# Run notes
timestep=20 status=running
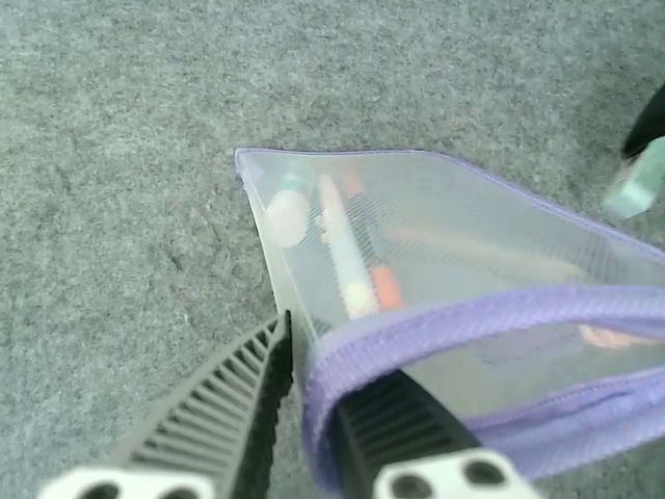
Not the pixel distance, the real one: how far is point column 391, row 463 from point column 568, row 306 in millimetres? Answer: 52 mm.
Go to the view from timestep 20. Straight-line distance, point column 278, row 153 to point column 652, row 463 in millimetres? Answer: 296 mm.
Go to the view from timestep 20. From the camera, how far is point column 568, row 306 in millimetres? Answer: 101 mm.
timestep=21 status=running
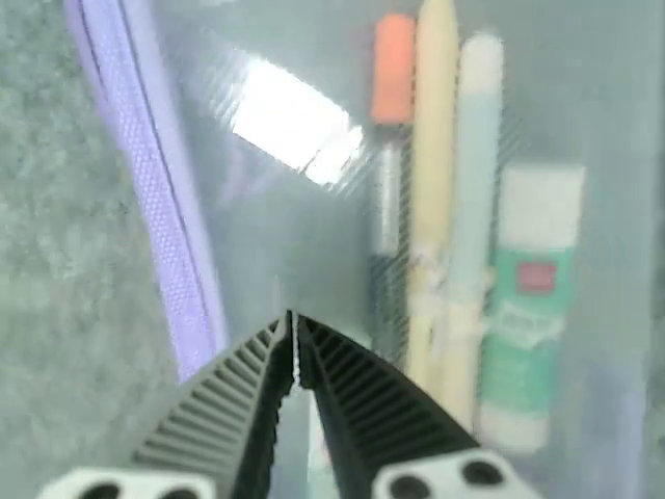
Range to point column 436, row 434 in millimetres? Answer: 84 mm.
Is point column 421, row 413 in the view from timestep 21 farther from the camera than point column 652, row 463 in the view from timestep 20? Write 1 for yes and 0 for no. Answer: 0
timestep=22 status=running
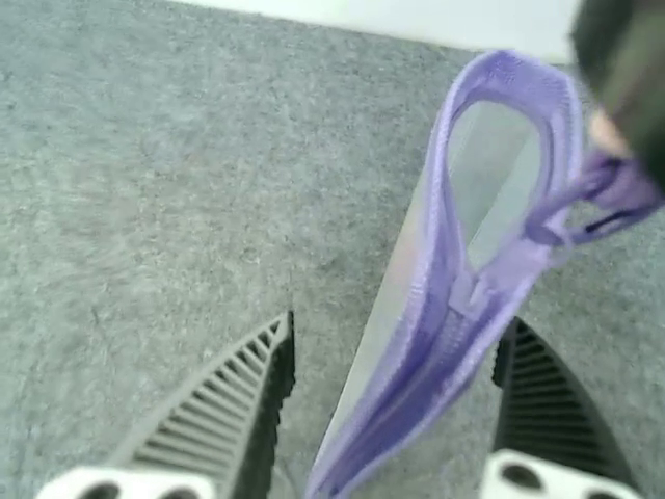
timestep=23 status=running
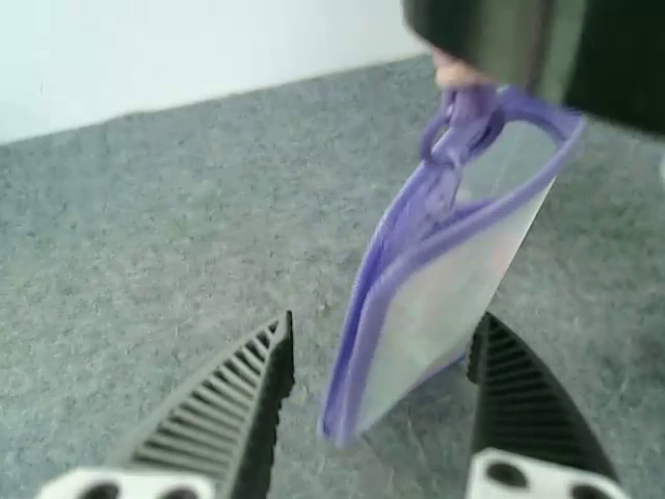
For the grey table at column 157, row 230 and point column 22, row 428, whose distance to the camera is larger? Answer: The grey table at column 157, row 230.
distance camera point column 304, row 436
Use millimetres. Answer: 328 mm.
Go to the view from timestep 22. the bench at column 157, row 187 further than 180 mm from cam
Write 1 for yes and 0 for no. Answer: 1
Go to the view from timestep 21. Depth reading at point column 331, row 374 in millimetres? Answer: 102 mm.
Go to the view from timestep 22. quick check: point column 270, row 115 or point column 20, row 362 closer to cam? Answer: Point column 20, row 362.
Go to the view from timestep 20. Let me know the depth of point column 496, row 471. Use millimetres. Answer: 75 mm.
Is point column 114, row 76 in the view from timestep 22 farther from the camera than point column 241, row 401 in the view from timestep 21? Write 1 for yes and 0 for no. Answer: 1
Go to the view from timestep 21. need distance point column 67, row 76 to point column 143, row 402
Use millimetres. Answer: 89 mm.
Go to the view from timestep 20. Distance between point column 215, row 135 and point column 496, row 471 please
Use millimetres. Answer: 253 mm.
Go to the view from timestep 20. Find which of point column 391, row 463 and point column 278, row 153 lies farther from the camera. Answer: Point column 278, row 153.
